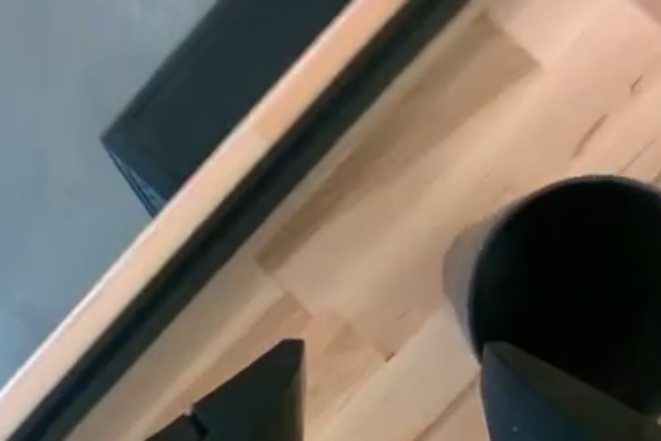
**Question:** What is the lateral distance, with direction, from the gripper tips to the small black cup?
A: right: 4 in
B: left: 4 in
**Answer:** A

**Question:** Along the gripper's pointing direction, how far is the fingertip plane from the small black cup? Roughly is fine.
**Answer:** 5 in

